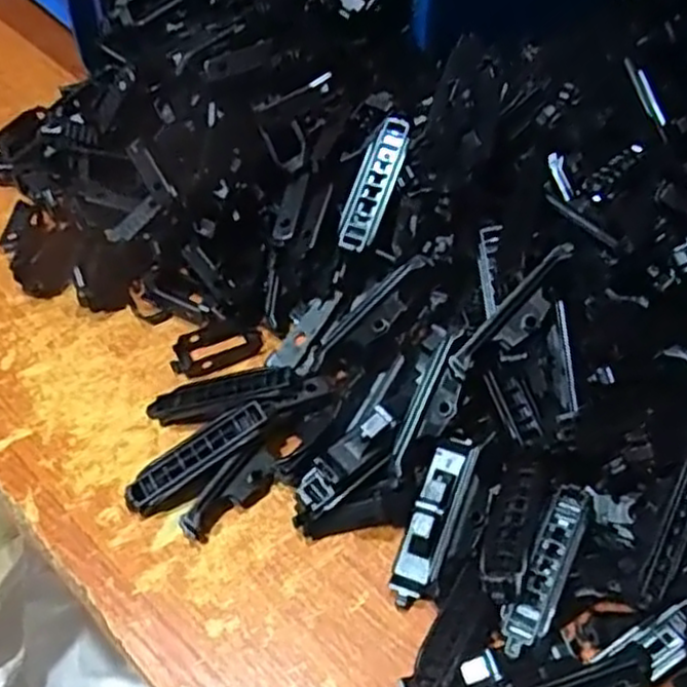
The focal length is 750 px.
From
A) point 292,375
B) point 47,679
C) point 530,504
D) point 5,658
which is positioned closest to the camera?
point 530,504

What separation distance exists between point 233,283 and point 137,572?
0.16 m

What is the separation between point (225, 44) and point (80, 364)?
19.2 centimetres

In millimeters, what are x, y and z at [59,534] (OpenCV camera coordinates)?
(-135, 91, 359)

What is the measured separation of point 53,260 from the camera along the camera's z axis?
1.444 feet

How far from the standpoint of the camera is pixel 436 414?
0.35 meters

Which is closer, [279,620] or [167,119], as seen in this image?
[279,620]

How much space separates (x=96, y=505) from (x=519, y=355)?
0.22m

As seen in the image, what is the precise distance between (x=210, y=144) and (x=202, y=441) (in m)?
0.17

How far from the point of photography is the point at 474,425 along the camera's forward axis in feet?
1.23

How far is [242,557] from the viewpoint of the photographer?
1.156ft

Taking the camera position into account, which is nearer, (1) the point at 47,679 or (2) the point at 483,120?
(2) the point at 483,120

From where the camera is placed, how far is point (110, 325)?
439 mm

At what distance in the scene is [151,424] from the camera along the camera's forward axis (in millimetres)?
396

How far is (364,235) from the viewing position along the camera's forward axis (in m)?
0.39

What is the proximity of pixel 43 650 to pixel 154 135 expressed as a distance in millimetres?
341

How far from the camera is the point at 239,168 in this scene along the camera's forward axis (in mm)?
423

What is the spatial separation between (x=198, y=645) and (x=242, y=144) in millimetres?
256

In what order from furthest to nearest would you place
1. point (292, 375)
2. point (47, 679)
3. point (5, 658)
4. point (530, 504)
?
point (47, 679)
point (5, 658)
point (292, 375)
point (530, 504)

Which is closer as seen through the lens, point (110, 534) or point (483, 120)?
point (110, 534)

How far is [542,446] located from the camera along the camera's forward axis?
0.34 m

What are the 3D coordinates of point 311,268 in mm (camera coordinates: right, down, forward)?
(-17, -40, 403)

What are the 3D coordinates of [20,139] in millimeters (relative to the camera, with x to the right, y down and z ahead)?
(-219, -139, 515)
